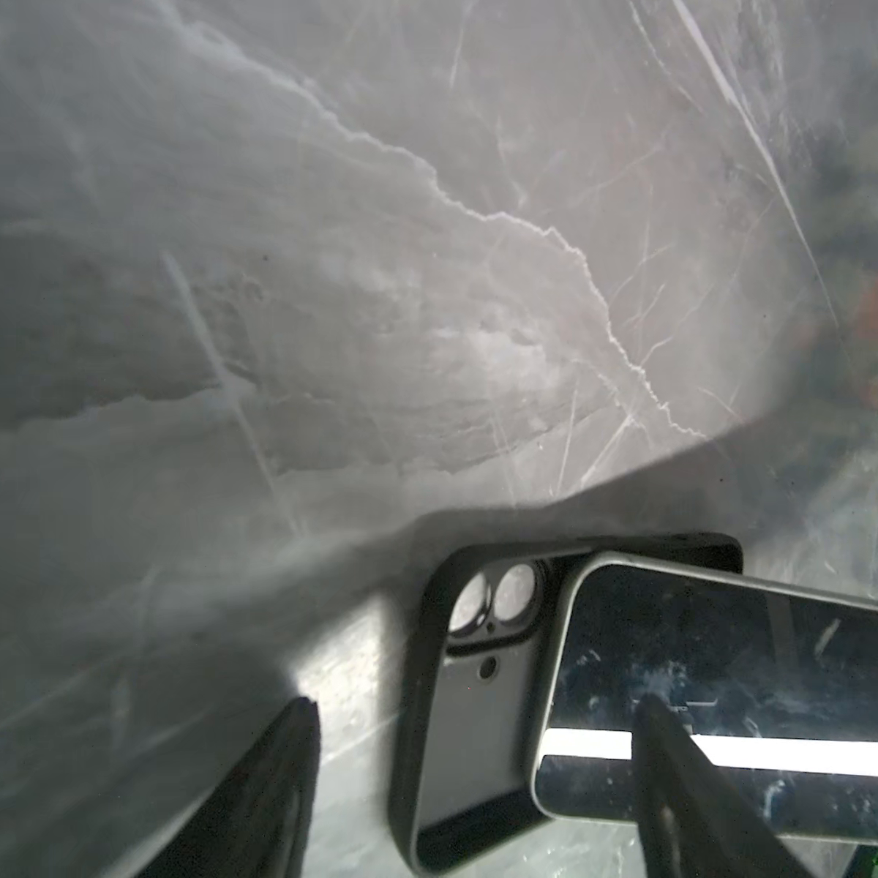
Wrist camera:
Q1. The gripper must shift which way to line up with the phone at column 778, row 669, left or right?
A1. right

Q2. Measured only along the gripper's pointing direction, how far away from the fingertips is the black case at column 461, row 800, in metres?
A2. I'd say 0.015 metres.

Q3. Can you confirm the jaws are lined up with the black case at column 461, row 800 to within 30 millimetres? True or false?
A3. False

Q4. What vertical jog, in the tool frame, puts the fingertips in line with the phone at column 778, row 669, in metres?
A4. Move the gripper 0.040 metres down.

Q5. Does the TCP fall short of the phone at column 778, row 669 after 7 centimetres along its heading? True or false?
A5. False

